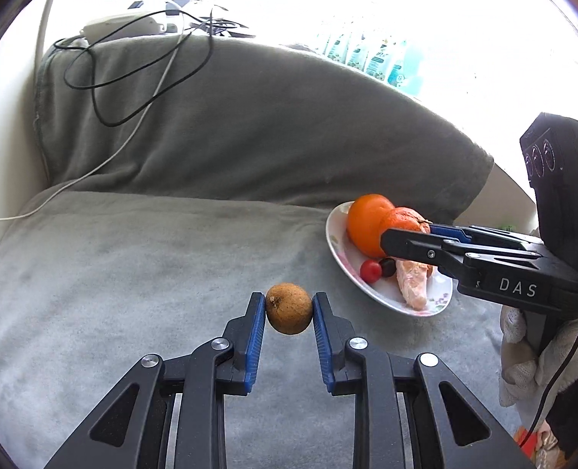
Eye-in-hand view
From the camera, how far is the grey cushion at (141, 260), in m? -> 0.187 m
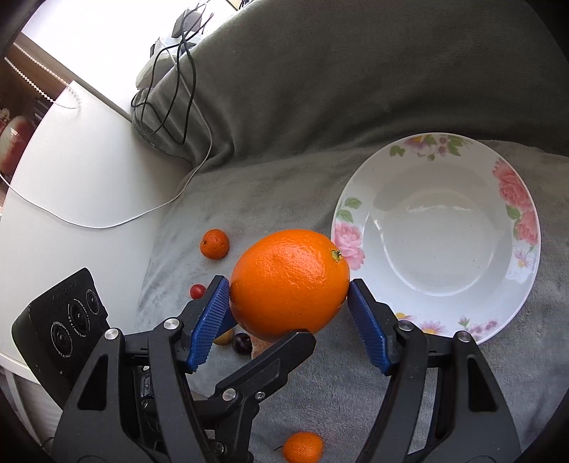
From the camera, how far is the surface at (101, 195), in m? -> 0.326 m
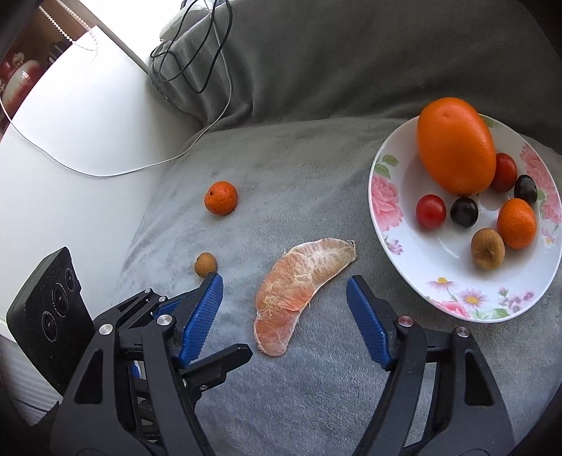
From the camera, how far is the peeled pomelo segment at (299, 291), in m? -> 0.154 m
